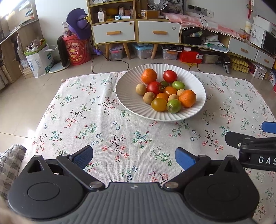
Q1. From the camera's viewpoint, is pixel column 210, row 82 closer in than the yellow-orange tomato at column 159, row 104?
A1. Nope.

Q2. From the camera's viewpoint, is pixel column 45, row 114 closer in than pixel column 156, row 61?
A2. Yep.

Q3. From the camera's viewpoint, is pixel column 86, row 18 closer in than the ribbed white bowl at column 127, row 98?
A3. Nope.

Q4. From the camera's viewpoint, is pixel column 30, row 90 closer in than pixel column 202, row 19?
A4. Nope.

